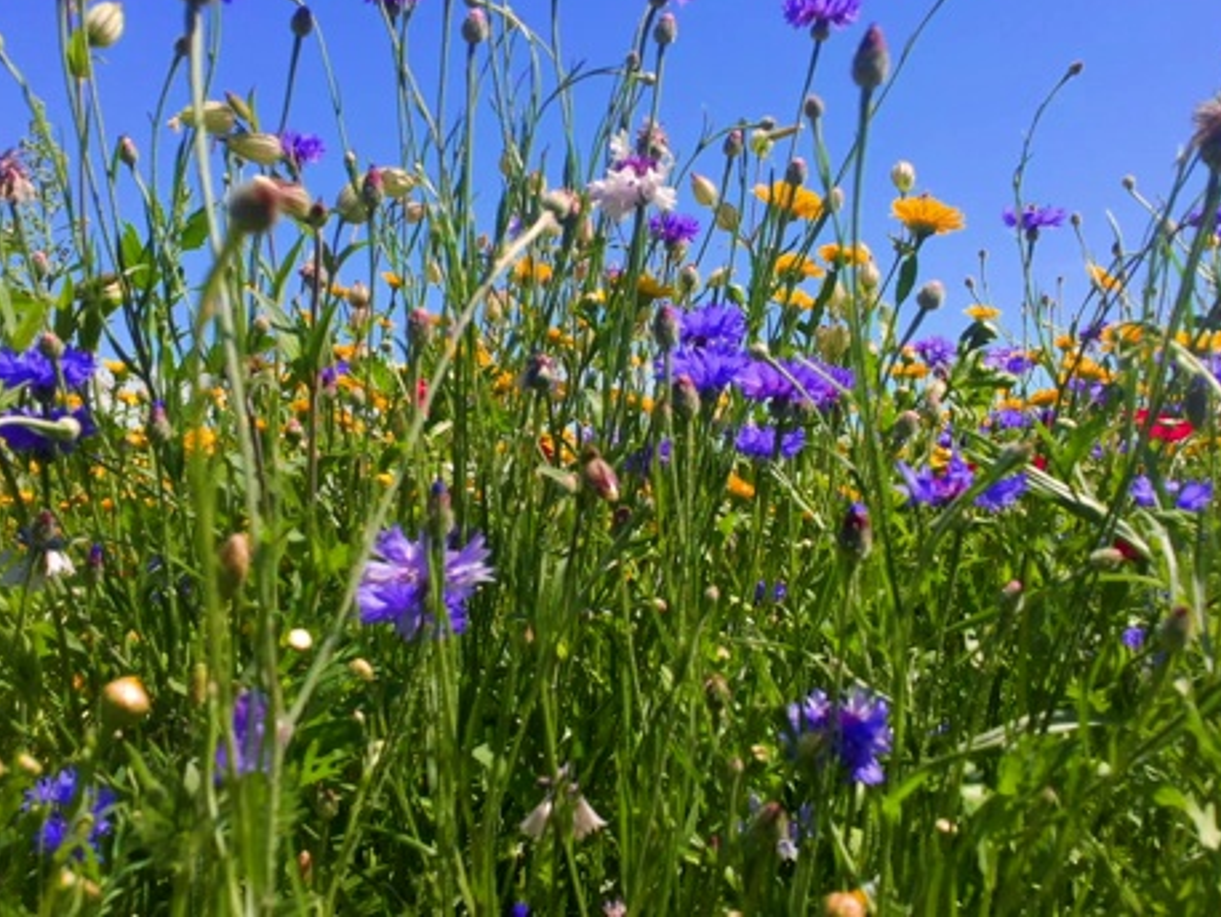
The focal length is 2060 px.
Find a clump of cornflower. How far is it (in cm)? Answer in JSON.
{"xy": [414, 582], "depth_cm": 60.1}
